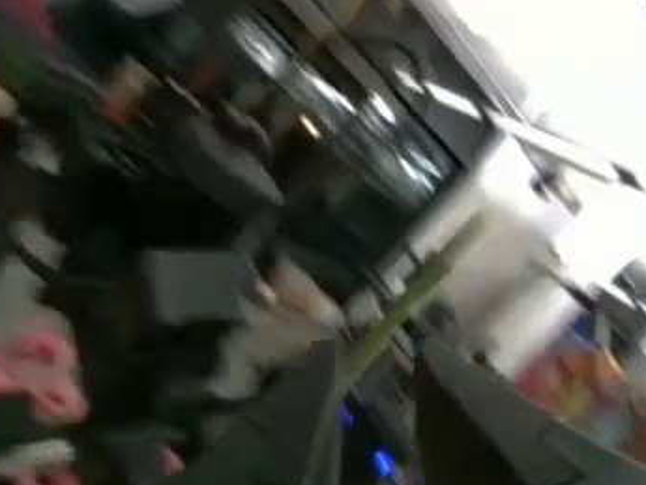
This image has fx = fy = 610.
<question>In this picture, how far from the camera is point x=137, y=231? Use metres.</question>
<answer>0.31 m</answer>
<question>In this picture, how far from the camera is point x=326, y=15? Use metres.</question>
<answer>4.65 m</answer>
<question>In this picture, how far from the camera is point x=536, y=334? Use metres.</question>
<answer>4.33 m</answer>
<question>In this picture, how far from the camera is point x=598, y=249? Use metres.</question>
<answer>4.44 m</answer>
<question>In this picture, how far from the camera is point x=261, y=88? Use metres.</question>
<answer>4.67 m</answer>
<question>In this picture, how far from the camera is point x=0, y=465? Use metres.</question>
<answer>0.23 m</answer>
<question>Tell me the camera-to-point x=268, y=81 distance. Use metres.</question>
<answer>4.67 m</answer>
